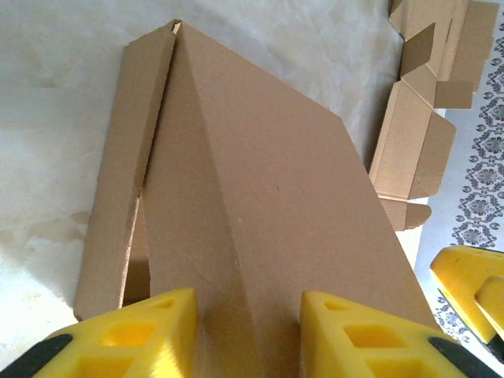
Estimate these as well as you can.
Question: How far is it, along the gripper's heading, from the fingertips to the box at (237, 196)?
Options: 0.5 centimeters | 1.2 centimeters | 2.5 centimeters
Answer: 2.5 centimeters

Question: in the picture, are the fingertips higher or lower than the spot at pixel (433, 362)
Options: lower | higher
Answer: higher

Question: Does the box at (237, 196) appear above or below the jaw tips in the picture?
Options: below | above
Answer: above

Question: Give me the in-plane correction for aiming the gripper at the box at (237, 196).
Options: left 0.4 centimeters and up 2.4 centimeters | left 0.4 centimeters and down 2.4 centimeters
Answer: left 0.4 centimeters and up 2.4 centimeters

